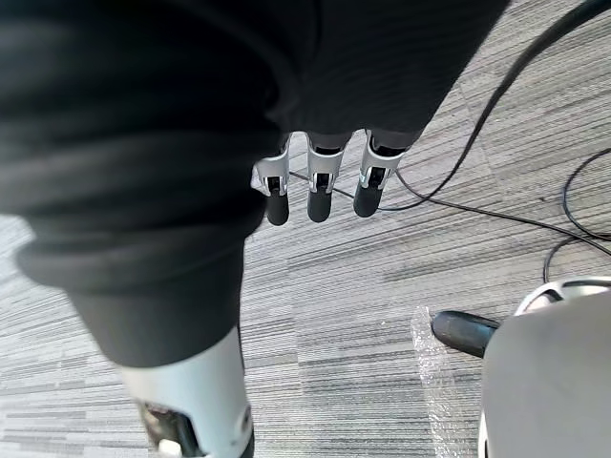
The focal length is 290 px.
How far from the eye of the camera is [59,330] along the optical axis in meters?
1.211

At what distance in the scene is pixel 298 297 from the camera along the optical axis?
0.713 meters

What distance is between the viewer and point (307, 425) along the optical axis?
0.648 meters

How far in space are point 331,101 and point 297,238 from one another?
0.671 m

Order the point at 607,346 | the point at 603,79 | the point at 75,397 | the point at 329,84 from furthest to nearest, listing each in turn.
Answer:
the point at 75,397 → the point at 603,79 → the point at 607,346 → the point at 329,84

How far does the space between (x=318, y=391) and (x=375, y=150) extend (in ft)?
2.100

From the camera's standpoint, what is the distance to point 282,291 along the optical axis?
737 millimetres

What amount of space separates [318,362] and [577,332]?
535mm

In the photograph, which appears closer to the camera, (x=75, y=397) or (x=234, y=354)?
(x=234, y=354)

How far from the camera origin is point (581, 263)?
0.483 meters

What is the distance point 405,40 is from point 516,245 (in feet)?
1.978

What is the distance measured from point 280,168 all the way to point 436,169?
57.1 cm

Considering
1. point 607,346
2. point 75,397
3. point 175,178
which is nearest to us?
point 175,178

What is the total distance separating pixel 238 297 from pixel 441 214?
2.019 ft

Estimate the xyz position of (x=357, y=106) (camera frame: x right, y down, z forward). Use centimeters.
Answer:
(1.7, -3.8, 8.1)

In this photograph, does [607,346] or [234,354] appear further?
[607,346]

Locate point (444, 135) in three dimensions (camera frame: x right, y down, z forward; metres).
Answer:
(0.317, -0.233, 0.627)

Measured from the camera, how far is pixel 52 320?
125.7 centimetres

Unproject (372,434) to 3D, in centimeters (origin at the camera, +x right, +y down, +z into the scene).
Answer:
(15.0, 39.1, 58.6)

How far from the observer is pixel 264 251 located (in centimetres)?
78.8

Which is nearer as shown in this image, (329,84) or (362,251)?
(329,84)

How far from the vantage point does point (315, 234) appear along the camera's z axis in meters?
0.724

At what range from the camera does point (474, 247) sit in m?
0.559
